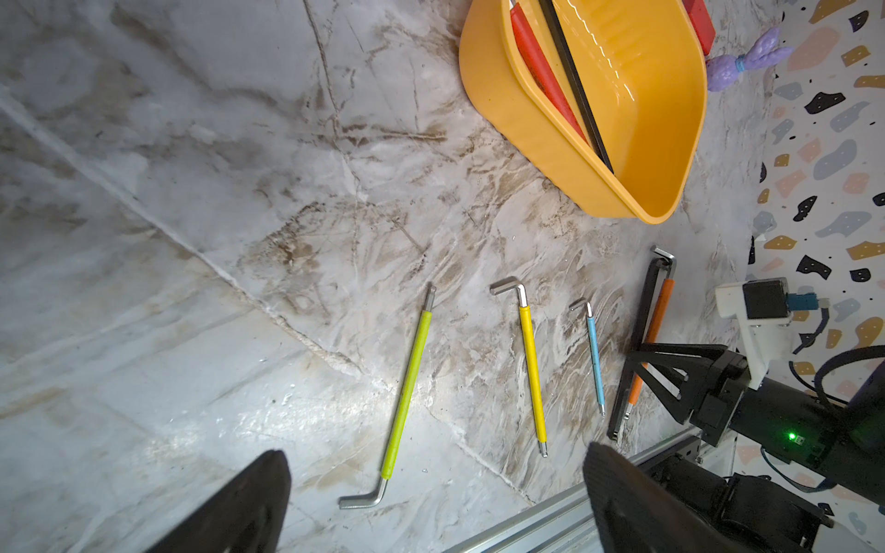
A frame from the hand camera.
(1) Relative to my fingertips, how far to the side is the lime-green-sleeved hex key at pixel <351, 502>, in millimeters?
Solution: left: 62 millimeters
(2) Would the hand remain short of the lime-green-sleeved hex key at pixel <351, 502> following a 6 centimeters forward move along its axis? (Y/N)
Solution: Y
